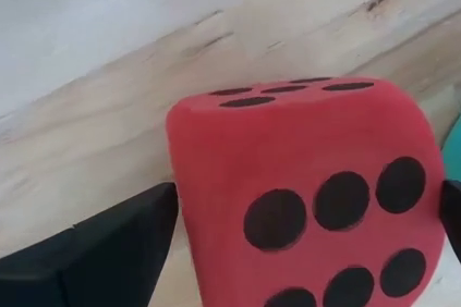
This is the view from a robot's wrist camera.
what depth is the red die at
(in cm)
9.0 cm

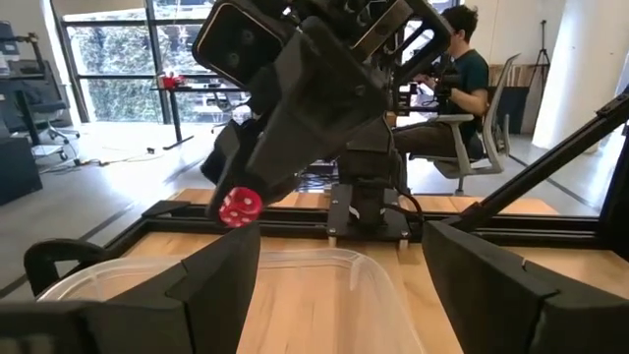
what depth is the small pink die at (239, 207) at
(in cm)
15.1 cm

